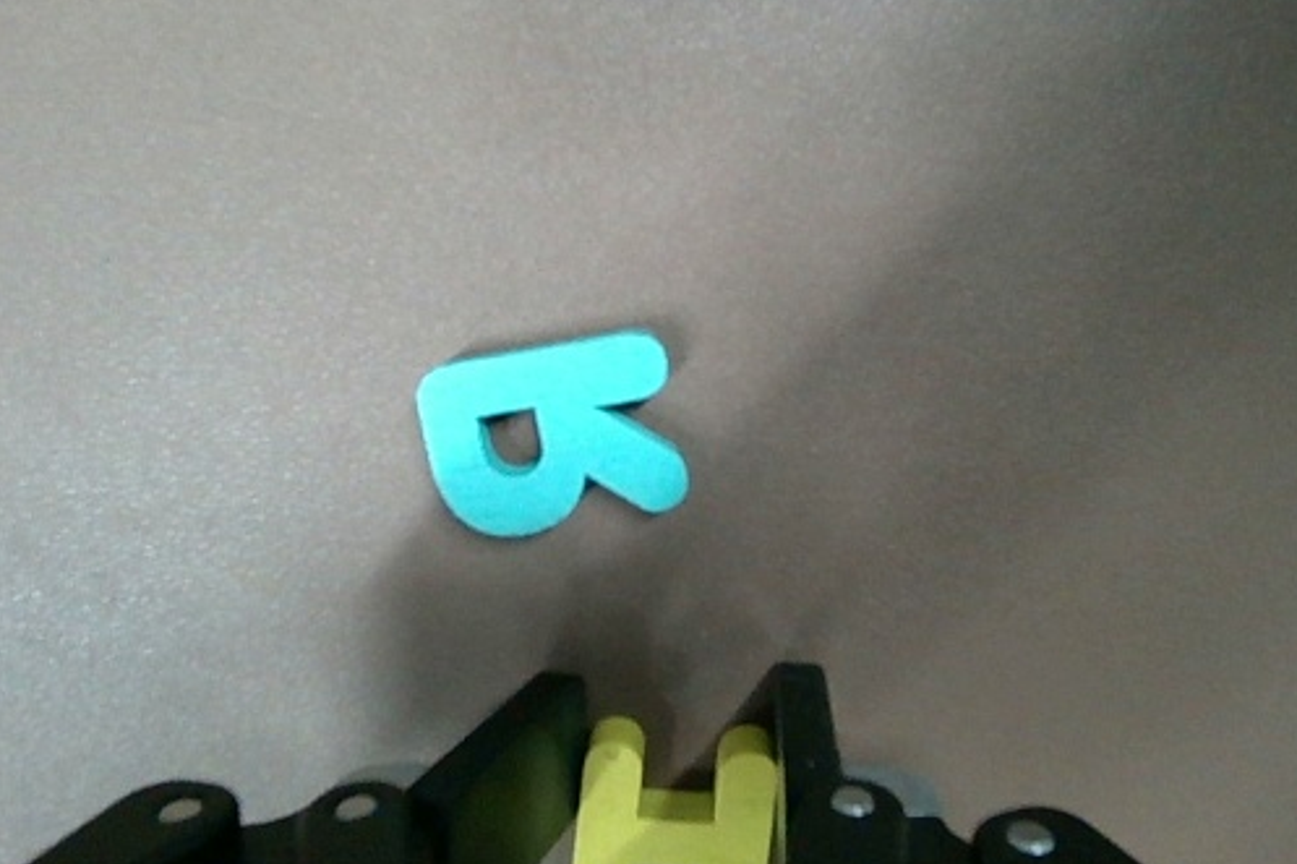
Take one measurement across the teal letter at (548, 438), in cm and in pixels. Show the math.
Physical size ≈ 2.8 cm
Opposite edges: (429, 459), (638, 423)
Size in the image = √((638 - 429)² + (459 - 423)²) = 212 px
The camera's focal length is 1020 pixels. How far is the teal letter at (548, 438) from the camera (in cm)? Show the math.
Depth = focal length · physical size / size in the image = 1020 · 2.8 / 212 = 13.5 cm
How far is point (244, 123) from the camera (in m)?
0.134
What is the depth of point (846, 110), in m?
0.142
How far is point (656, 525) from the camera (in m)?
0.148
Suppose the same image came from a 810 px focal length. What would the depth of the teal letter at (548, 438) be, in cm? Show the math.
Depth = focal length · physical size / size in the image = 810 · 2.8 / 212 = 10.7 cm
